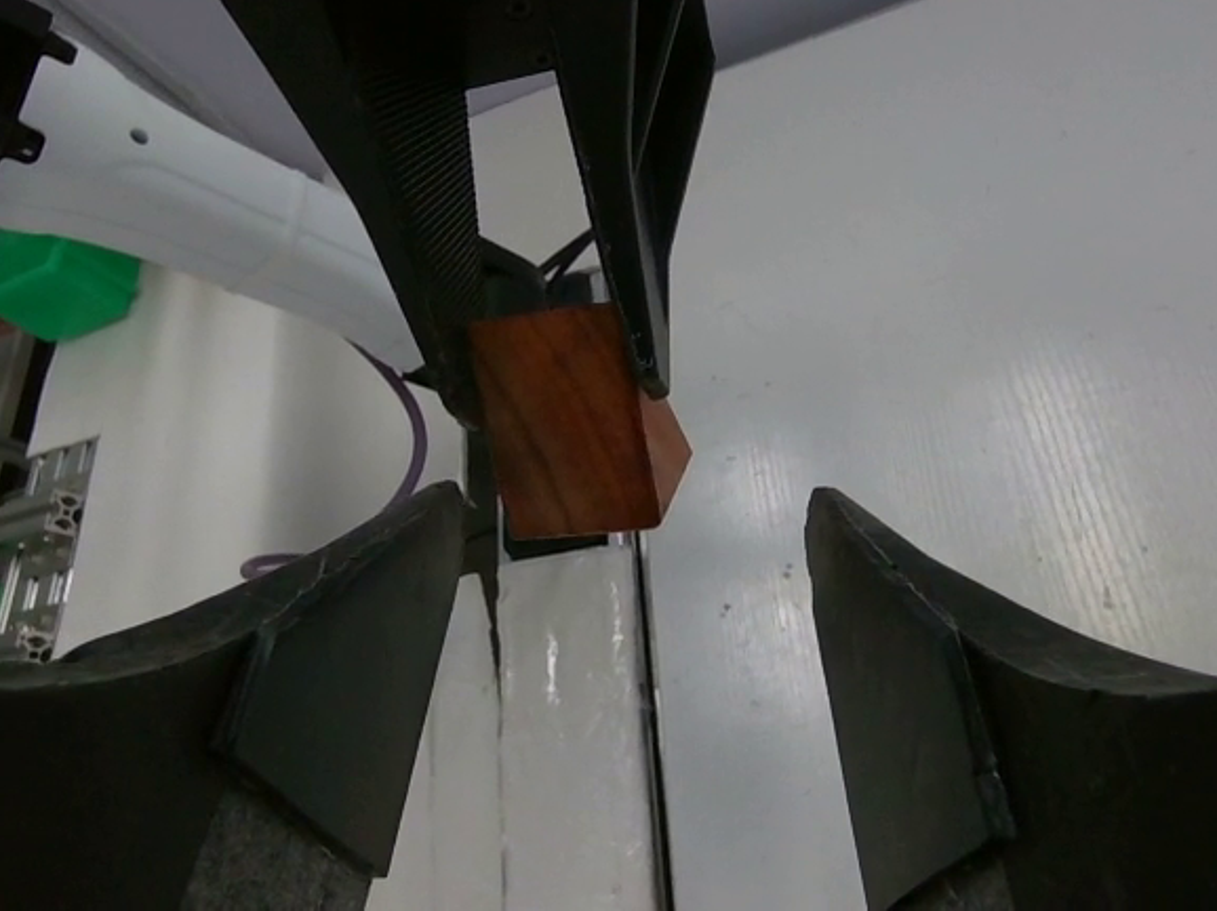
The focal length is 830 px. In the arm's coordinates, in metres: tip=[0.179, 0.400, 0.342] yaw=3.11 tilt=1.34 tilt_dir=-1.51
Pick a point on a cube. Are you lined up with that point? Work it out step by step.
Cube: at (571, 421)
Where the gripper would land if lowered straight down: (631, 504)
Offset right in the image ≈ -0.005 m
Offset up in the image ≈ 0.012 m
Image right, in the arm's axes = (cos(yaw), sin(yaw)) = (cos(3.11), sin(3.11)) = (-1.000, 0.032)
Image up, in the arm's axes = (-sin(yaw), cos(yaw)) = (-0.032, -1.000)
Move = offset right × image right + offset up × image up = -0.005 × (-1.000, 0.032) + 0.012 × (-0.032, -1.000) = (0.005, -0.012) m
Target = tip + move = (0.179, 0.400) + (0.005, -0.012) = (0.184, 0.388) m
Length of the move = √(0.005² + (-0.012)²) = 0.013 m
Lined up (within 0.02 m)? 0.013 < 0.02, so yes
